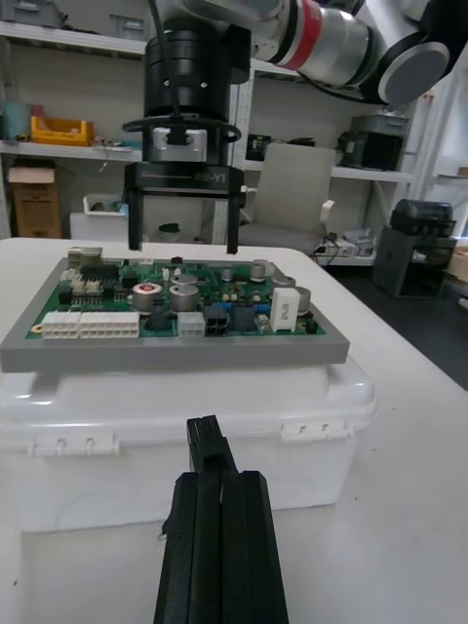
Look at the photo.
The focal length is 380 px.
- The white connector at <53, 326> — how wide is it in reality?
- It measures about 1.9 centimeters.
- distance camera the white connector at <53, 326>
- It's about 20.1 centimeters away.
